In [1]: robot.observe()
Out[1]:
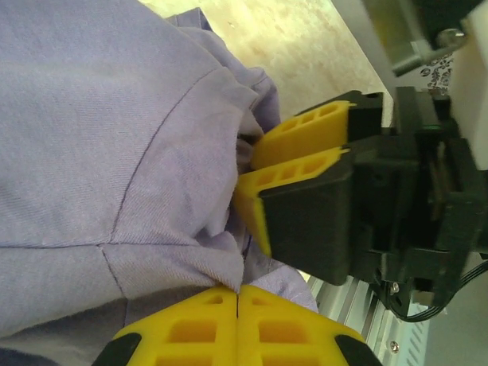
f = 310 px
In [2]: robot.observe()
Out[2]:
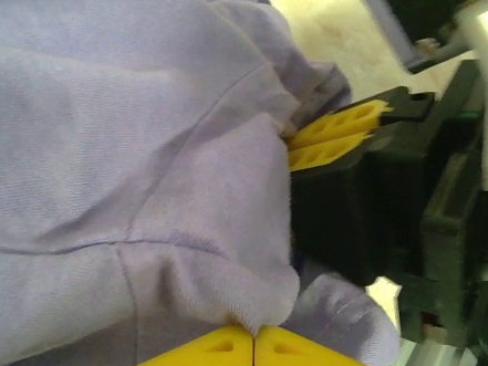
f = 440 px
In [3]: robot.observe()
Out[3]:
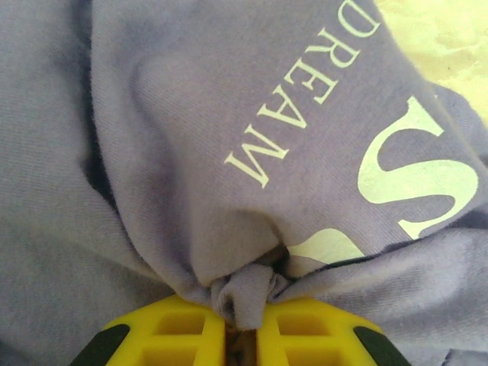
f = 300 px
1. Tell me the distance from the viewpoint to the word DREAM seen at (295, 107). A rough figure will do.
6 centimeters.
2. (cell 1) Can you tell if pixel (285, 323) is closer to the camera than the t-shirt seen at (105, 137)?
Yes.
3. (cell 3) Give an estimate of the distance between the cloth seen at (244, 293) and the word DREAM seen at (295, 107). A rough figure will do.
4 centimeters.
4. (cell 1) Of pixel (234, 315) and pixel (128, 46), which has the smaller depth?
Pixel (234, 315).
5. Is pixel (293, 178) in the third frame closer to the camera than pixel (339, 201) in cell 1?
Yes.
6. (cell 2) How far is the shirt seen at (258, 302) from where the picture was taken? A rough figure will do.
9 centimeters.
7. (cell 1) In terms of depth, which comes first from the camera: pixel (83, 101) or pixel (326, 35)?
Pixel (83, 101).
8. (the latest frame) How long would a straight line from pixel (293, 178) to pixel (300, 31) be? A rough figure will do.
3 centimeters.
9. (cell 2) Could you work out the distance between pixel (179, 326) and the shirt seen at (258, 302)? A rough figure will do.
2 centimeters.
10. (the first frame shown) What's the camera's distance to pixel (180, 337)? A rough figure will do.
7 centimeters.
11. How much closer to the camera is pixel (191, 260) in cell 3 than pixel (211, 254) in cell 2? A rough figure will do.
3 centimeters.
